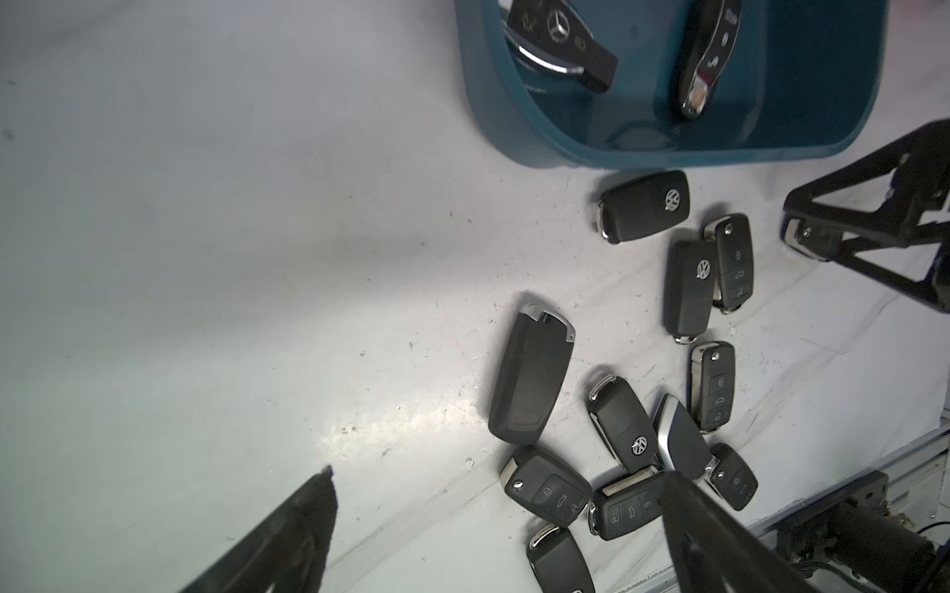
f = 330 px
Input: A person stands in front of the camera, facing it. Which of their hands, right or left, is nearer to the black flip key @ [727, 231]?
Output: left
Input: If the photo were cut along a vertical line running between the black flip key @ [727, 231] and the black car key @ [539, 349], which piece would hold the black flip key @ [727, 231], the left or right one?
Output: right
Input: Reading the picture as a north-up map, is the black flip key @ [727, 231] further south than the black car key @ [539, 349]?
Output: no
